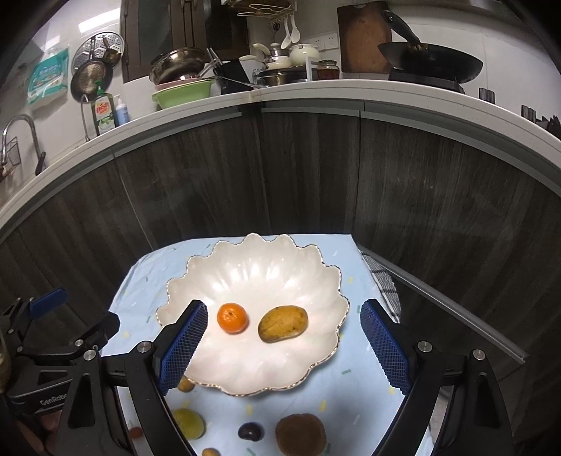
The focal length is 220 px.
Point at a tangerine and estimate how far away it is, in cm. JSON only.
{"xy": [232, 317], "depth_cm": 30.0}
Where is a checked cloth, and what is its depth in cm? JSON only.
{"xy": [384, 284], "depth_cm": 36.2}
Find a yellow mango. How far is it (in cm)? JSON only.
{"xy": [283, 324], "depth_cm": 28.3}
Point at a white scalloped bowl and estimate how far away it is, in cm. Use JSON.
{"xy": [259, 269], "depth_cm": 39.4}
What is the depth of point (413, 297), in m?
0.431
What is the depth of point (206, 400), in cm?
22.7
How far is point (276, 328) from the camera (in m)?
0.283
